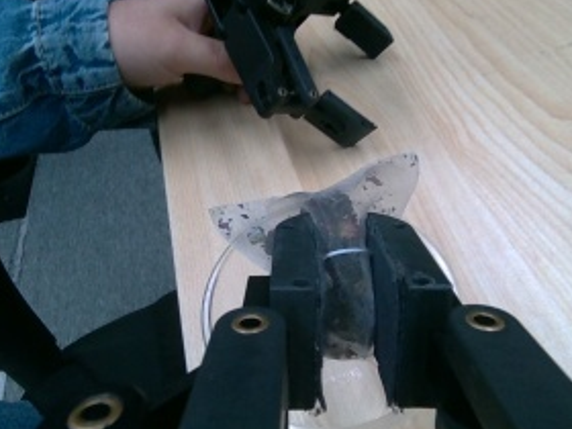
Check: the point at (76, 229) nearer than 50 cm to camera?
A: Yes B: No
B
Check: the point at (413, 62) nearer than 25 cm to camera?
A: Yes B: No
B
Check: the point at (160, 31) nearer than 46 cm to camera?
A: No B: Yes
B
